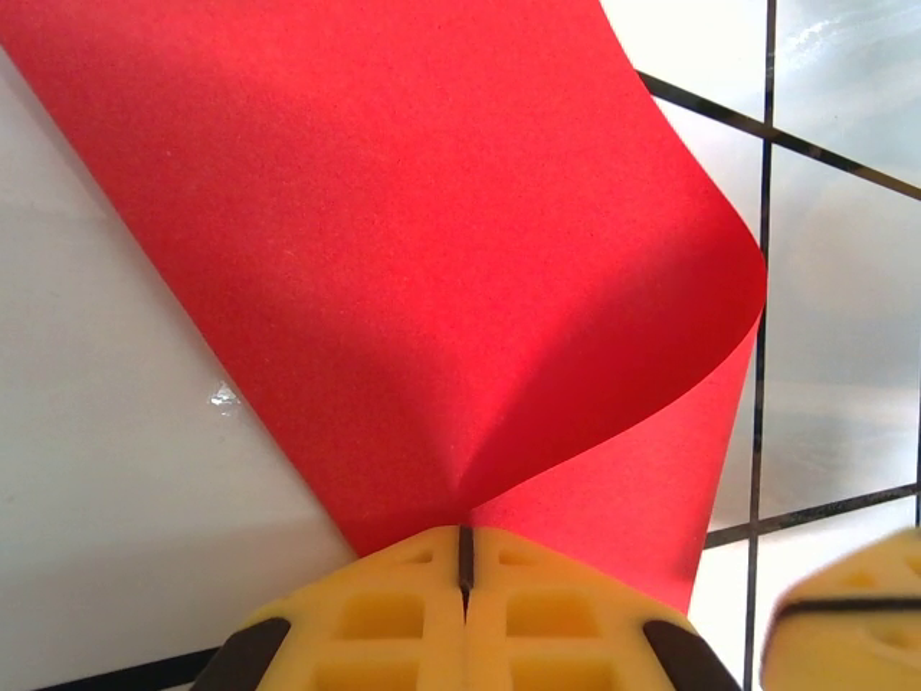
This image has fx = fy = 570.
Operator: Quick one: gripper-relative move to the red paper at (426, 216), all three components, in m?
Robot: Travel 0.006 meters left, 0.051 meters up and 0.020 meters forward.
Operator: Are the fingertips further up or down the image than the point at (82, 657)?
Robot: The fingertips are further up in the image.
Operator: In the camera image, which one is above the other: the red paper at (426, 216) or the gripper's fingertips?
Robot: In the camera image, the red paper at (426, 216) is above the gripper's fingertips.
